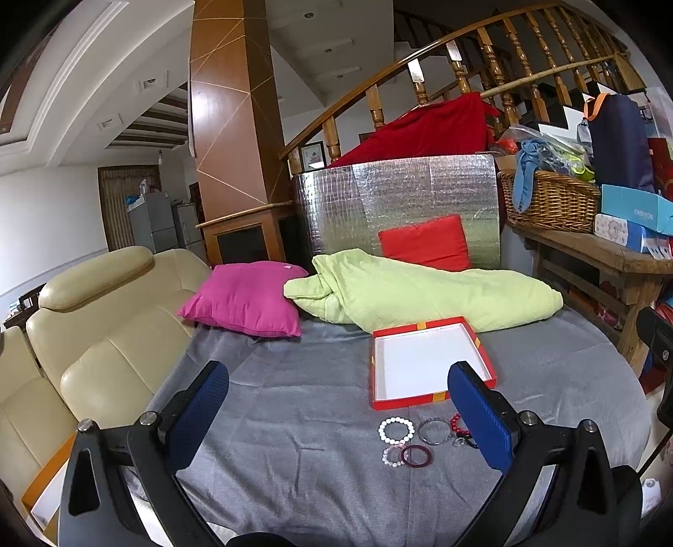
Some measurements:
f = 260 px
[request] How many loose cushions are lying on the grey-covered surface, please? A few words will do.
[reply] Two cushions
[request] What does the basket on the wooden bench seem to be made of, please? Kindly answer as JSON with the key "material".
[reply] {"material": "woven wicker"}
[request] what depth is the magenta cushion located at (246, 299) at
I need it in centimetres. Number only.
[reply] 77.9
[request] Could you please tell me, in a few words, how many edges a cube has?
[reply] Twelve edges
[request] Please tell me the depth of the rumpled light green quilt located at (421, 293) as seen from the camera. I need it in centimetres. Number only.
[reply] 69.7
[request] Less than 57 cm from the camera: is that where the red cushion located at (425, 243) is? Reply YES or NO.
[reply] NO
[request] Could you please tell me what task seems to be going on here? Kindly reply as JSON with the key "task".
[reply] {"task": "handling bracelets next to an open box, possibly to put them into it"}
